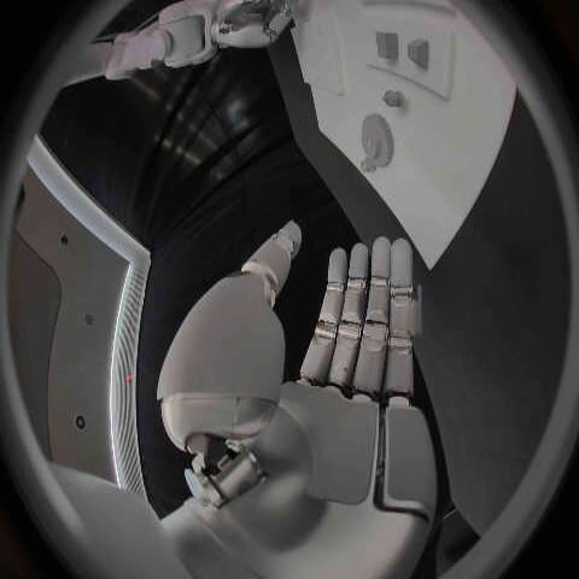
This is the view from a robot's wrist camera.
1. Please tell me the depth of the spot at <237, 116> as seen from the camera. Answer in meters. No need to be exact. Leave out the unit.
0.96
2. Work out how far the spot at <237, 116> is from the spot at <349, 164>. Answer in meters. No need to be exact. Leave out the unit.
1.23
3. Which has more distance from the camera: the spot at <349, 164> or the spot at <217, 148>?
spot at <217, 148>
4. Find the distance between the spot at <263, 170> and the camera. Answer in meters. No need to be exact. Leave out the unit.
1.15
